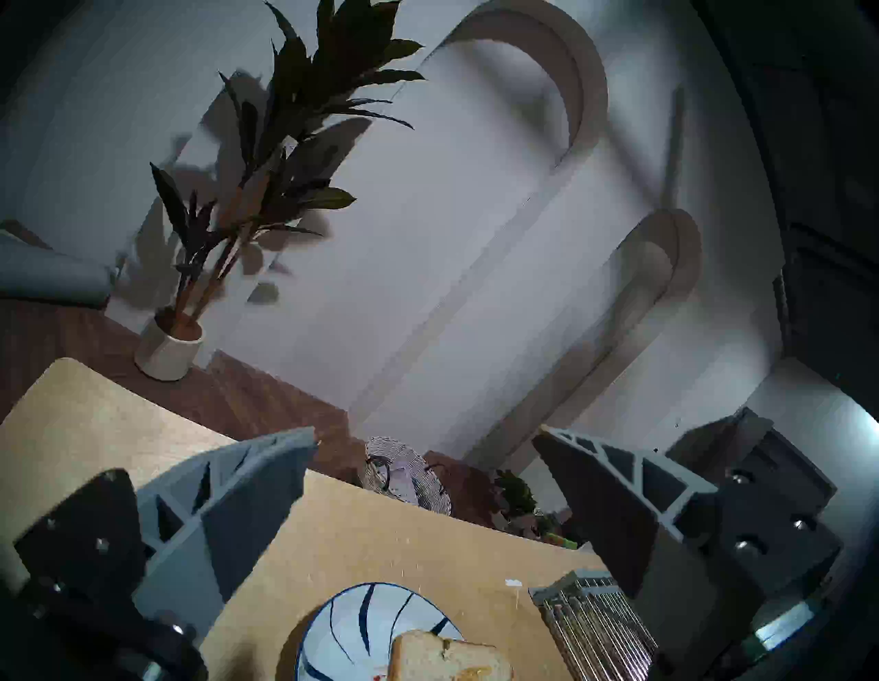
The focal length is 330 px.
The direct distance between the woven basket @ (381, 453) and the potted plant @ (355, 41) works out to 142.8 centimetres.
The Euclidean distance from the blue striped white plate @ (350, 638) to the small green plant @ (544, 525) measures 230.9 centimetres.
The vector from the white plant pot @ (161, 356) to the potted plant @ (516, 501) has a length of 206.7 centimetres.
